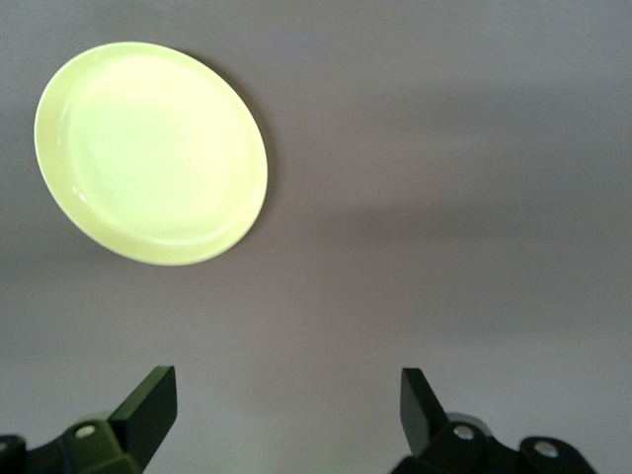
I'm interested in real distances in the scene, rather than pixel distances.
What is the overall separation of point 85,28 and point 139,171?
0.364ft

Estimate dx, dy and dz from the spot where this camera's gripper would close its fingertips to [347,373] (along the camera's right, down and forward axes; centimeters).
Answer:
(4.4, 9.9, 28.3)

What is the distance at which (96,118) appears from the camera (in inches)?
12.05

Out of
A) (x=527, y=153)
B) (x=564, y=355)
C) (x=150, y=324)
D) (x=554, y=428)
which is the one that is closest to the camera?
(x=527, y=153)

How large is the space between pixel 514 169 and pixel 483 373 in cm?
25.1

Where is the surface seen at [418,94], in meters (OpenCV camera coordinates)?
(0.081, -0.118, 0.310)

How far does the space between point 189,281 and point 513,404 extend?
423mm

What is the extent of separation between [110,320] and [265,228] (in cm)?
20.0

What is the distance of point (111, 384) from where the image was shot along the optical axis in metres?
0.443

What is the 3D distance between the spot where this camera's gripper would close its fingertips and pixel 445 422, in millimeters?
70

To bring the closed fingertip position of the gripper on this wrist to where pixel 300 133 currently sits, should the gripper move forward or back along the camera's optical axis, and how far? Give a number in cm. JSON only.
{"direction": "forward", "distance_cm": 15.8}

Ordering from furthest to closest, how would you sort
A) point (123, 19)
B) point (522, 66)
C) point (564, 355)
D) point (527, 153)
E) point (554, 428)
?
point (554, 428), point (564, 355), point (527, 153), point (522, 66), point (123, 19)

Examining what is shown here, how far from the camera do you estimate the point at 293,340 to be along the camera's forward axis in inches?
16.59

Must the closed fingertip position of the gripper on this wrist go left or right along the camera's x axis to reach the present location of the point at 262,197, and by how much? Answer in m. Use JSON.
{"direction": "left", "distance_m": 0.038}

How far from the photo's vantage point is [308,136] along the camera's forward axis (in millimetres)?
323

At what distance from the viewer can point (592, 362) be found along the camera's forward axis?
452 mm

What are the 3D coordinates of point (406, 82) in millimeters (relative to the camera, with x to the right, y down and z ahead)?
(71, -126, 306)

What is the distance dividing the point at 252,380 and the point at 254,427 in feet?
0.268

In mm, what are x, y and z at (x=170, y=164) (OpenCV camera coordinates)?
(-127, -64, 327)

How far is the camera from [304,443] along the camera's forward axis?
50.2 cm

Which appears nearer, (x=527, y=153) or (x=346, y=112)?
(x=346, y=112)

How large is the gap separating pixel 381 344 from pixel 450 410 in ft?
0.487

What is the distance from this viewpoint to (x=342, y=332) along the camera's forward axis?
41.8cm

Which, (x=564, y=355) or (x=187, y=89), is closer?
(x=187, y=89)

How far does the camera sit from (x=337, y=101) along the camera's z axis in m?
0.311

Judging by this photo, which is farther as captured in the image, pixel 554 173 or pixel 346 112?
pixel 554 173

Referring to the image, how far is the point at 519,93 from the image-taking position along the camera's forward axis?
12.30 inches
